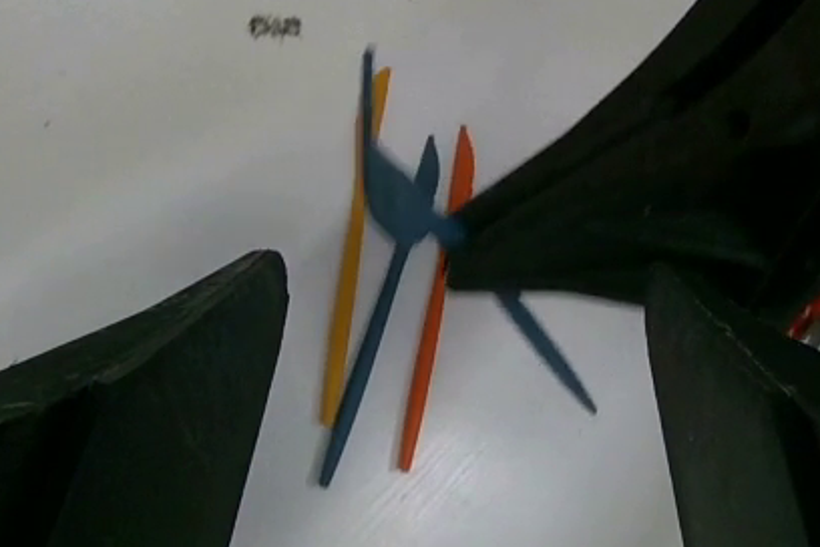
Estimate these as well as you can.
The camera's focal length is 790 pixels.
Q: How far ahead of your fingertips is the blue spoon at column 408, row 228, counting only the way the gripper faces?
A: 3.3 centimeters
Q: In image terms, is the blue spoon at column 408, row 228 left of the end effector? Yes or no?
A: yes
